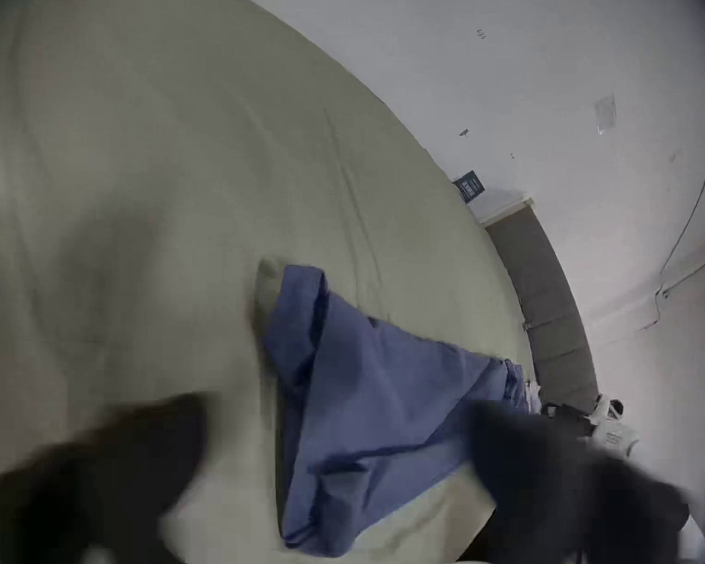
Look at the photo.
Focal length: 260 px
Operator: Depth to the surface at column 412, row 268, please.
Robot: 32.0 centimeters, roughly.
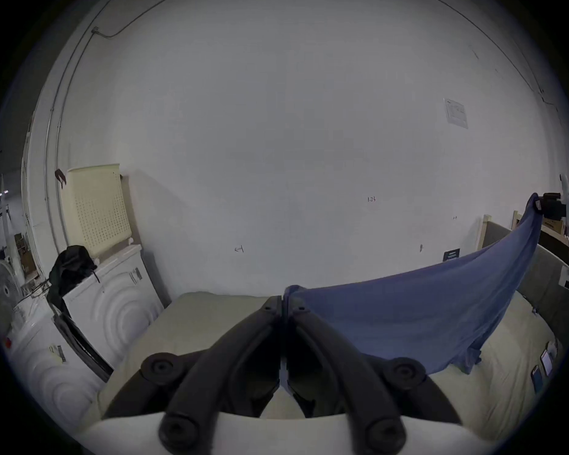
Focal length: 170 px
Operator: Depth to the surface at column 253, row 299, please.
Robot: 84.6 centimeters, roughly.
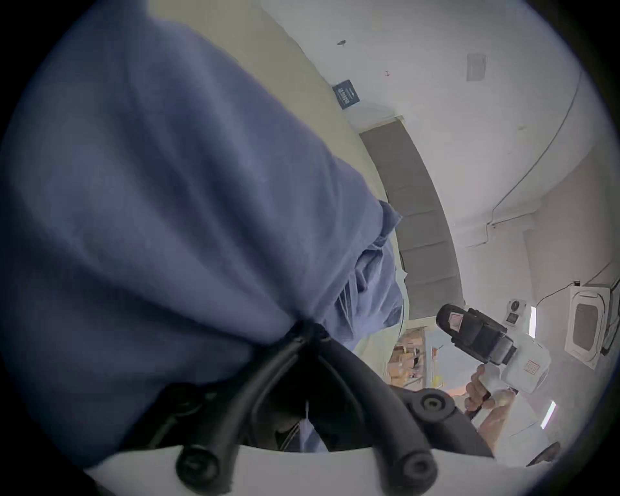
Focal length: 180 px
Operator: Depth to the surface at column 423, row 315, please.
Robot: 68.6 centimeters, roughly.
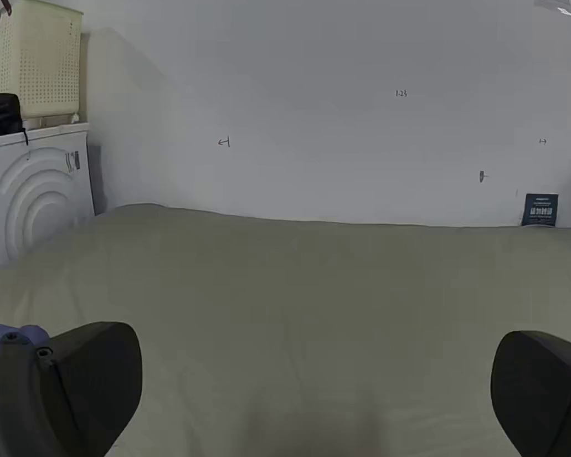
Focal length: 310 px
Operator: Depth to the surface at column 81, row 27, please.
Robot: 99.0 centimeters, roughly.
